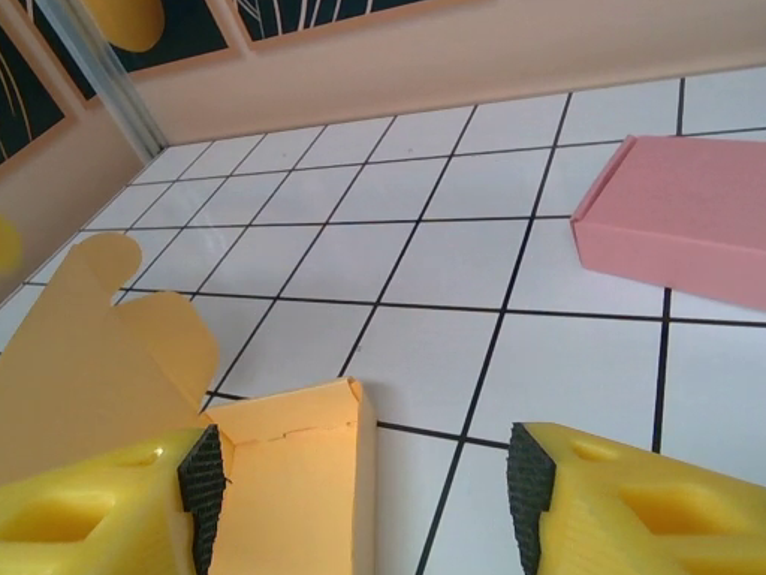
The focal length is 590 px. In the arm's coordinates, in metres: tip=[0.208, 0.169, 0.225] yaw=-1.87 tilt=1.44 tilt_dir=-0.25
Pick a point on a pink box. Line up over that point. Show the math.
Pink box: at (708, 217)
Spot straight below the gripper: below the picture
Error right in the picture ≈ 0.153 m
Error up in the picture ≈ 0.233 m
Picture right, in the arm's axes = (cos(yaw), sin(yaw)) = (cos(-1.87), sin(-1.87)) = (-0.295, -0.956)
Picture up, in the arm's axes = (-sin(yaw), cos(yaw)) = (0.956, -0.295)
Move = error right · picture right + error up · picture up = 0.153 · (-0.295, -0.956) + 0.233 · (0.956, -0.295) = (0.178, -0.215) m
Goal = tip + move = (0.208, 0.169) + (0.178, -0.215) = (0.386, -0.046) m
Length of the move = √(0.178² + (-0.215)²) = 0.279 m
Already lined up (within 0.02 m)? 0.279 ≥ 0.02, so no
